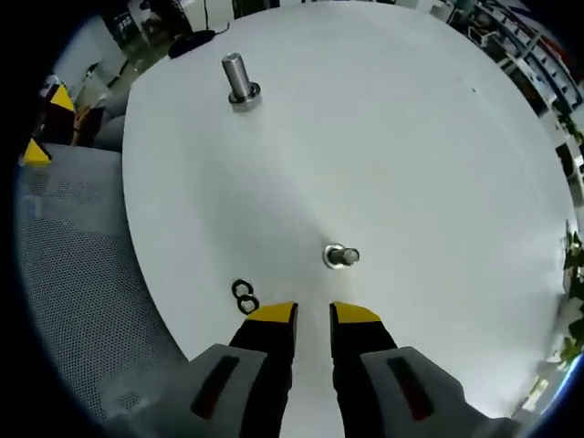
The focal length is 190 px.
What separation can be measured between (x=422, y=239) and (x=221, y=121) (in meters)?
0.233

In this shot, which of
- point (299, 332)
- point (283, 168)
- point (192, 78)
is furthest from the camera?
point (192, 78)

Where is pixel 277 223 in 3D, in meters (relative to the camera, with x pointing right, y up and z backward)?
(-0.023, -0.004, -0.153)

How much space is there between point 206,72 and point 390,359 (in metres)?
0.358

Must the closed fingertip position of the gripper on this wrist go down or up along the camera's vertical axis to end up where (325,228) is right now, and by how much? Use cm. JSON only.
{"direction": "up", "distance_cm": 4.7}

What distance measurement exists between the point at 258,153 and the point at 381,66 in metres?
0.222

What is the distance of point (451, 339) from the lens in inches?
5.01

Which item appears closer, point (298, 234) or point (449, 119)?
point (298, 234)

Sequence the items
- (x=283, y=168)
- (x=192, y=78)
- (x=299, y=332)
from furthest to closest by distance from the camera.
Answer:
(x=192, y=78) → (x=283, y=168) → (x=299, y=332)

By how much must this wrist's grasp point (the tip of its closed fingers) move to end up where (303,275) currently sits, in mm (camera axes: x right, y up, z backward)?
(-14, 11, -17)

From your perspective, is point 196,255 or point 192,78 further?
point 192,78

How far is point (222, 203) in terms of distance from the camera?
0.515ft

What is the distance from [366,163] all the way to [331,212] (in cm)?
5.6

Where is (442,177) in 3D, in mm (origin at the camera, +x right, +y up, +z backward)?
(139, 42, -161)

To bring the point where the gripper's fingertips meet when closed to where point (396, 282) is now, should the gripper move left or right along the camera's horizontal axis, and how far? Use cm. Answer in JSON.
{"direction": "right", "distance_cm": 6.3}

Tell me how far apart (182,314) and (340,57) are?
0.362 m

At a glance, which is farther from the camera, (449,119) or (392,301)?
(449,119)

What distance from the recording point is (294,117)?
0.174m

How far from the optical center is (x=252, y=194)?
158 millimetres

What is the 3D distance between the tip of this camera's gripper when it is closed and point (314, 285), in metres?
0.017

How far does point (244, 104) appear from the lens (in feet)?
0.548

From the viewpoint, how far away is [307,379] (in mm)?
125

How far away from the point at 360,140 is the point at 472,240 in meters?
0.159

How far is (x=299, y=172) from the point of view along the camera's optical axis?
162mm

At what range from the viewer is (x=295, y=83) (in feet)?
0.610

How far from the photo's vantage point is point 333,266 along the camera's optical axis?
0.474ft

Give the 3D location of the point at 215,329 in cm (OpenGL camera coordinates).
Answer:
(-8.0, -9.8, -13.5)
